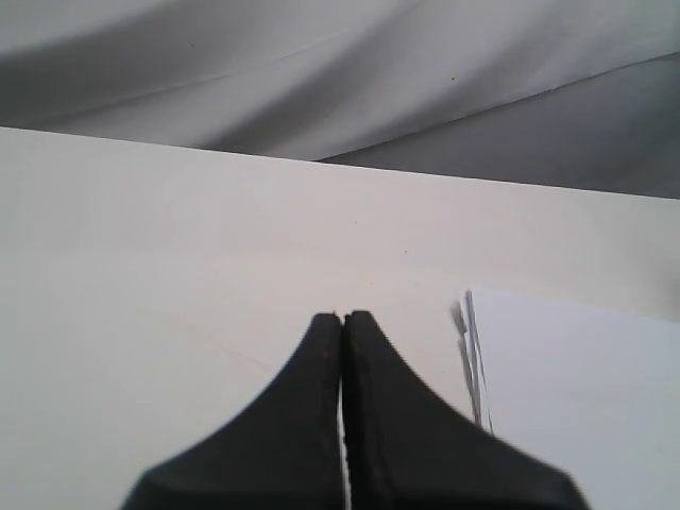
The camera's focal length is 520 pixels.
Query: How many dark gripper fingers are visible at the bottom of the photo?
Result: Two
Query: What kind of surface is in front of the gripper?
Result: A plain, pale flat surface
Query: Estimate depth: point 237,422. I need it in millimeters. Digits only.
Result: 72
Query: For this image, determine the depth of the spot at 579,394. I need it in millimeters. Digits only.
Result: 387
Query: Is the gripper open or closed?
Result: Closed, or nearly so
